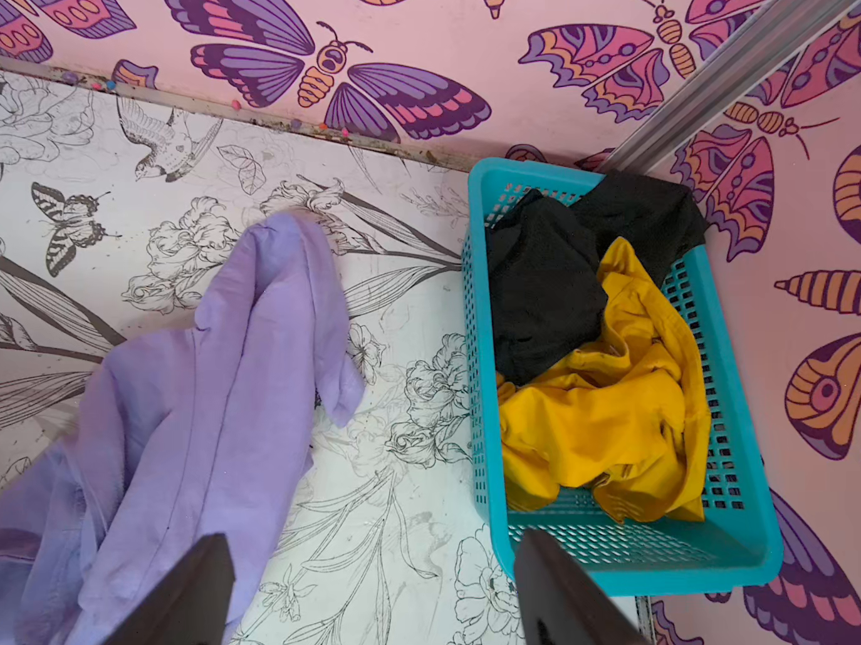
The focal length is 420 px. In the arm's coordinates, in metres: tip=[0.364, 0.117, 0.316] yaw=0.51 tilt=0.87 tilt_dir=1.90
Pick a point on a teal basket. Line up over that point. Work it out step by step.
Teal basket: at (662, 558)
Going straight down, the gripper lands at: (300, 517)
Gap right in the image ≈ 0.292 m
Gap up in the image ≈ -0.023 m
Image right, in the arm's axes = (cos(yaw), sin(yaw)) = (cos(0.51), sin(0.51)) = (0.873, 0.488)
Image up, in the arm's axes = (-sin(yaw), cos(yaw)) = (-0.488, 0.873)
Move = gap right × image right + gap up × image up = 0.292 × (0.873, 0.488) + (-0.023) × (-0.488, 0.873) = (0.266, 0.122) m
New position = tip + move = (0.364, 0.117) + (0.266, 0.122) = (0.630, 0.239) m
Length of the move = √(0.266² + 0.122²) = 0.293 m
Already lined up (within 0.02 m)? 0.293 ≥ 0.02, so no
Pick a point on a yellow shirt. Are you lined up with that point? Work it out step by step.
Yellow shirt: at (607, 423)
Going straight down, the gripper lands at: (300, 517)
Gap right in the image ≈ 0.238 m
Gap up in the image ≈ 0.072 m
Image right, in the arm's axes = (cos(yaw), sin(yaw)) = (cos(0.51), sin(0.51)) = (0.873, 0.488)
Image up, in the arm's axes = (-sin(yaw), cos(yaw)) = (-0.488, 0.873)
Move = gap right × image right + gap up × image up = 0.238 × (0.873, 0.488) + 0.072 × (-0.488, 0.873) = (0.173, 0.179) m
New position = tip + move = (0.364, 0.117) + (0.173, 0.179) = (0.537, 0.296) m
Length of the move = √(0.173² + 0.179²) = 0.249 m
Lined up (within 0.02 m)? 0.249 ≥ 0.02, so no
